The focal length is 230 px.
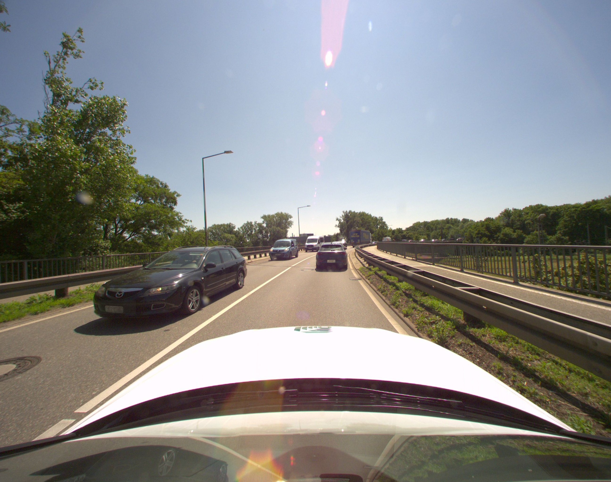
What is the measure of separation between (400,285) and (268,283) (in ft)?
15.2

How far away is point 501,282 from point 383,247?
61.1 ft

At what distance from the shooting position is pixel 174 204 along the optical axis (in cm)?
1831

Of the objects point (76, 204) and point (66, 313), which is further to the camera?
point (76, 204)

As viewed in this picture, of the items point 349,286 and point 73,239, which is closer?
point 349,286

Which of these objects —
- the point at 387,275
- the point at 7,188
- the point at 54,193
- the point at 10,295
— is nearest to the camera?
the point at 10,295

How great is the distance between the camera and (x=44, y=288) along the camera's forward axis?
5397 mm

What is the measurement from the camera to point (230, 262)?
276 inches

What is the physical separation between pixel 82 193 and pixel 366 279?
11.4 m

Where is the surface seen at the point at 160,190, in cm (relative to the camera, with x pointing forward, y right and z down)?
(1775, -1160, -374)

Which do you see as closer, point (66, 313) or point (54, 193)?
point (66, 313)

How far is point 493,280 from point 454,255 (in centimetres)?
246

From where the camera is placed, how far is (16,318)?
4575 millimetres

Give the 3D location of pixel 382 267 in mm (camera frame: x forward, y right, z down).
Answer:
(7858, 2488, 946)

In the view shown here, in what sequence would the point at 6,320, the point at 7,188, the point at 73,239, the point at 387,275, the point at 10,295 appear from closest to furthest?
the point at 6,320 < the point at 10,295 < the point at 387,275 < the point at 73,239 < the point at 7,188

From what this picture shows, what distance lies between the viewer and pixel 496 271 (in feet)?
22.0

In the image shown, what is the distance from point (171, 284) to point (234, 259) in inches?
118

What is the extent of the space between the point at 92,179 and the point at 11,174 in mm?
4757

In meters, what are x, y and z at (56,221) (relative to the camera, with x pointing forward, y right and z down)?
(8.33, -9.21, -0.64)

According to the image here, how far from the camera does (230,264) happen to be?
22.9ft

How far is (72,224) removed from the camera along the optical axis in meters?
9.20

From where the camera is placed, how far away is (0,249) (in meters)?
10.6

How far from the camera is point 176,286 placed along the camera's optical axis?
490cm
